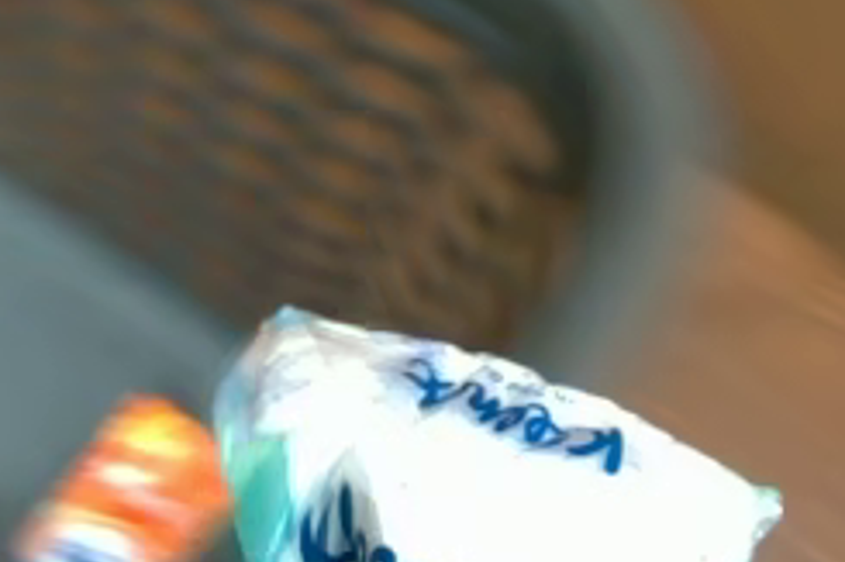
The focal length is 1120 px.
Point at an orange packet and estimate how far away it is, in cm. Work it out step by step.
Position in the image: (132, 515)
Endpoints: (74, 467), (195, 553)
Size in pixels = sqrt((195 - 74)^2 + (553 - 467)^2) = 148 px
Actual size: about 5.5 cm
Distance from the camera = focal length * actual size / size in pixels = 1120 * 5.5 / 148 = 41.6 cm
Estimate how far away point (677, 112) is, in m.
0.25
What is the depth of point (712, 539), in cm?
10.1
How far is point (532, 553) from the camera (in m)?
0.09
